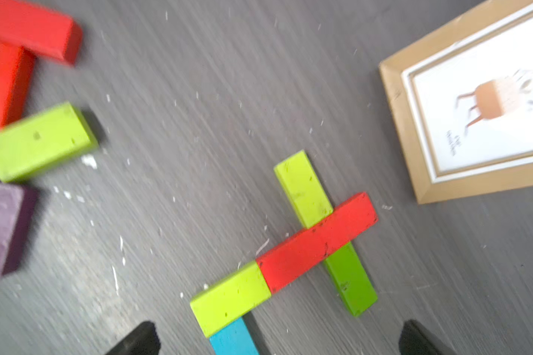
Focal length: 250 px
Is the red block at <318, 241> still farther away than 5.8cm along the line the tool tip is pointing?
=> Yes.
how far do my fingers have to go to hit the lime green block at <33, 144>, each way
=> Left: 17.5cm, then up: 3.6cm, then forward: 10.5cm.
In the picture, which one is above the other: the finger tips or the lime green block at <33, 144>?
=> The lime green block at <33, 144>.
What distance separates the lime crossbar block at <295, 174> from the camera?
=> 22.3cm.
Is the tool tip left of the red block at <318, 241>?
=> Yes.
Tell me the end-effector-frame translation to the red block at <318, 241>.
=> Right: 2.9cm, then down: 5.1cm, then forward: 11.9cm.
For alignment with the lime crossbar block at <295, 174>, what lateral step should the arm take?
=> Right: 0.8cm.
